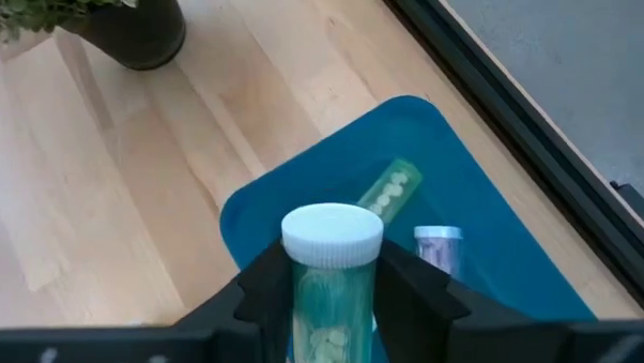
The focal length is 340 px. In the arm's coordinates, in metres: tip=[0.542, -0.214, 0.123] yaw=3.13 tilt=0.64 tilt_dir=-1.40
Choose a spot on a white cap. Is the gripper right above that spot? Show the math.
White cap: pixel (332, 238)
Spot straight below the gripper: (335, 248)
Error right in the picture ≈ 0.000 m
Error up in the picture ≈ 0.000 m
Picture right, in the arm's axes = (cos(yaw), sin(yaw)) = (cos(3.13), sin(3.13)) = (-1.000, 0.012)
Picture up, in the arm's axes = (-sin(yaw), cos(yaw)) = (-0.012, -1.000)
Move = error right × picture right + error up × picture up = 0.000 × (-1.000, 0.012) + 0.000 × (-0.012, -1.000) = (0.000, 0.000) m
Goal = tip + move = (0.542, -0.214) + (0.000, 0.000) = (0.542, -0.214) m
Distance to move = √(0.000² + 0.000²) = 0.000 m
Lined up (within 0.02 m)? 0.000 < 0.02, so yes
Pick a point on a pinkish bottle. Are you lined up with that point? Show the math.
Pinkish bottle: pixel (437, 245)
Spot straight below the gripper: (335, 248)
Error right in the picture ≈ 0.054 m
Error up in the picture ≈ 0.011 m
Picture right, in the arm's axes = (cos(yaw), sin(yaw)) = (cos(3.13), sin(3.13)) = (-1.000, 0.012)
Picture up, in the arm's axes = (-sin(yaw), cos(yaw)) = (-0.012, -1.000)
Move = error right × picture right + error up × picture up = 0.054 × (-1.000, 0.012) + 0.011 × (-0.012, -1.000) = (-0.054, -0.010) m
Goal = tip + move = (0.542, -0.214) + (-0.054, -0.010) = (0.488, -0.224) m
Distance to move = √((-0.054)² + (-0.010)²) = 0.055 m
Lined up (within 0.02 m)? 0.055 ≥ 0.02, so no
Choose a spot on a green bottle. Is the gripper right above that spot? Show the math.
Green bottle: pixel (389, 192)
Spot straight below the gripper: (335, 248)
Error right in the picture ≈ 0.029 m
Error up in the picture ≈ 0.044 m
Picture right, in the arm's axes = (cos(yaw), sin(yaw)) = (cos(3.13), sin(3.13)) = (-1.000, 0.012)
Picture up, in the arm's axes = (-sin(yaw), cos(yaw)) = (-0.012, -1.000)
Move = error right × picture right + error up × picture up = 0.029 × (-1.000, 0.012) + 0.044 × (-0.012, -1.000) = (-0.030, -0.044) m
Goal = tip + move = (0.542, -0.214) + (-0.030, -0.044) = (0.512, -0.258) m
Distance to move = √((-0.030)² + (-0.044)²) = 0.053 m
Lined up (within 0.02 m)? 0.053 ≥ 0.02, so no
